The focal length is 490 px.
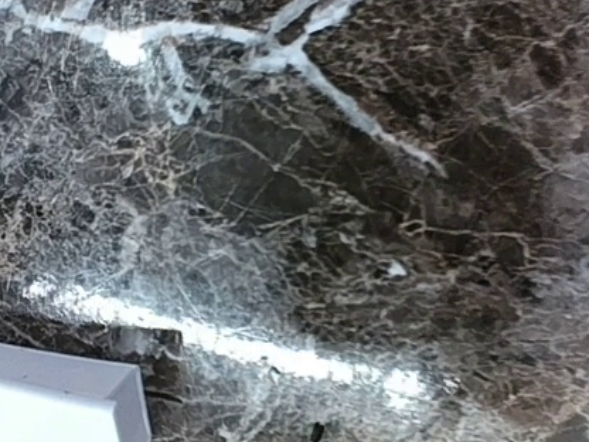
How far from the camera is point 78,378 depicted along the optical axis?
0.412 ft

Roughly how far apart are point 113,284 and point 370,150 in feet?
0.26

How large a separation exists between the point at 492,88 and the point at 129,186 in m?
0.09

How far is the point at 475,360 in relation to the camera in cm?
11.9

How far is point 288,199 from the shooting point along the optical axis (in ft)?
0.39

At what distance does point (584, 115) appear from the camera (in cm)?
10.1

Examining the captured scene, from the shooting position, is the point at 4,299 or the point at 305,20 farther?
the point at 4,299

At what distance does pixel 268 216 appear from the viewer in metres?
0.12

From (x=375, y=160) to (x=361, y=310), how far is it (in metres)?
0.04

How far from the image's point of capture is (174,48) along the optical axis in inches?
4.47

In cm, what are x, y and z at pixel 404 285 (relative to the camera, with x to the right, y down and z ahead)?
(2.7, 1.6, 11.8)

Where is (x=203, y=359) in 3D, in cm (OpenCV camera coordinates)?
(-2.6, 3.9, 13.2)

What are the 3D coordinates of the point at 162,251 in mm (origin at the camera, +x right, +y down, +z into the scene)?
(-35, 8, 126)

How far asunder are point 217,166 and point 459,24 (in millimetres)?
68

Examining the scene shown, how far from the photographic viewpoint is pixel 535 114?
103 mm

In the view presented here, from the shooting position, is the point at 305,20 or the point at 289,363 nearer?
the point at 305,20

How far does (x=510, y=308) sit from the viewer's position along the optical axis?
0.377 feet

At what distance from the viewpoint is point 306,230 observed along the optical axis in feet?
0.39

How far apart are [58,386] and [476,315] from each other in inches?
4.54

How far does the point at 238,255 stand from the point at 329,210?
26mm
